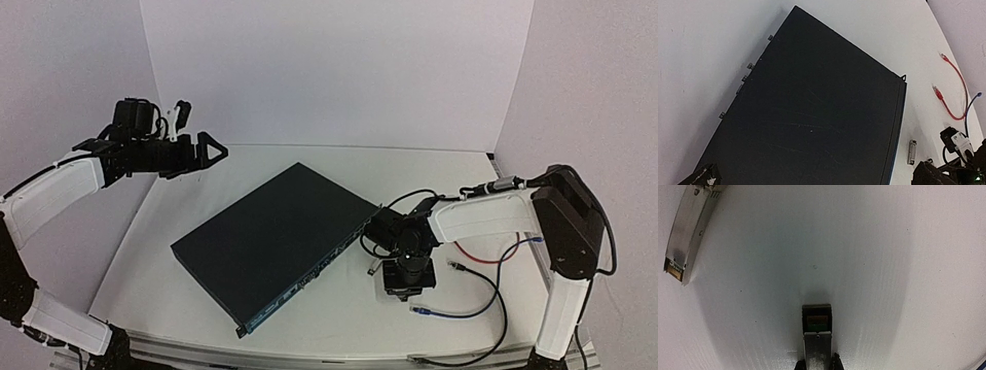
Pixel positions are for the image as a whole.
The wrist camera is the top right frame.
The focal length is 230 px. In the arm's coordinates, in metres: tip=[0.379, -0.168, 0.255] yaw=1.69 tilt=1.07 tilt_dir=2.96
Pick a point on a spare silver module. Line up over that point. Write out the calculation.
Spare silver module: at (912, 151)
Going straight down, the gripper lands at: (739, 181)
Gap right in the picture ≈ 0.361 m
Gap up in the picture ≈ 0.065 m
Picture right, in the arm's axes = (cos(yaw), sin(yaw)) = (cos(1.69), sin(1.69)) = (-0.119, 0.993)
Picture up, in the arm's axes = (-sin(yaw), cos(yaw)) = (-0.993, -0.119)
Move = gap right · picture right + gap up · picture up = 0.361 · (-0.119, 0.993) + 0.065 · (-0.993, -0.119) = (-0.108, 0.351) m
New position = tip + move = (0.379, -0.168) + (-0.108, 0.351) = (0.271, 0.183) m
Length of the move = √((-0.108)² + 0.351²) = 0.367 m
Already lined up (within 0.02 m)? 0.367 ≥ 0.02, so no
